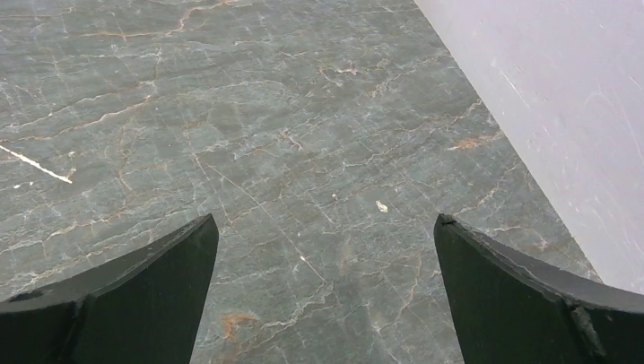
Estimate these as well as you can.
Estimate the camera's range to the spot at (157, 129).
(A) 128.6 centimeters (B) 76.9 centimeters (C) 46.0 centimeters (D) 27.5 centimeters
D
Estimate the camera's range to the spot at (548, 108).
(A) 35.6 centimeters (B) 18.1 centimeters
A
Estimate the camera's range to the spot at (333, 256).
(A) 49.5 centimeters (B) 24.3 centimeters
B
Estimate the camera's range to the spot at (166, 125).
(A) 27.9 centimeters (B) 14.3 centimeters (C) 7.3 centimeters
A
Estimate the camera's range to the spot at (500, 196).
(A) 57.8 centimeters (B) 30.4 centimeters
B
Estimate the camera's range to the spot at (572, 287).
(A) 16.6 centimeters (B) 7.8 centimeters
B
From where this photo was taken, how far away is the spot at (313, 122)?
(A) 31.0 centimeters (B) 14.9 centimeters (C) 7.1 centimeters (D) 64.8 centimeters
A
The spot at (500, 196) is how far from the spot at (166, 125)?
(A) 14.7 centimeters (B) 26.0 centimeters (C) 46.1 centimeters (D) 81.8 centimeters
B
